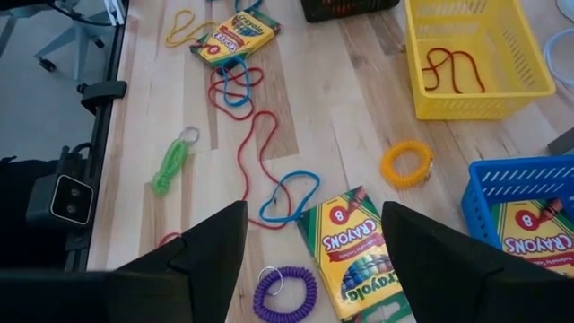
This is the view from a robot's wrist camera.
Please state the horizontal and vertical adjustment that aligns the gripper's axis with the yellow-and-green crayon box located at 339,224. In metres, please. Right: 0.038m / down: 0.093m
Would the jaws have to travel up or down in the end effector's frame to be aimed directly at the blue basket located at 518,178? Down
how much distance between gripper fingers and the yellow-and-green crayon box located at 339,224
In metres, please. ~0.170m
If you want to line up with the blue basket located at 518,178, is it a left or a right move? Right
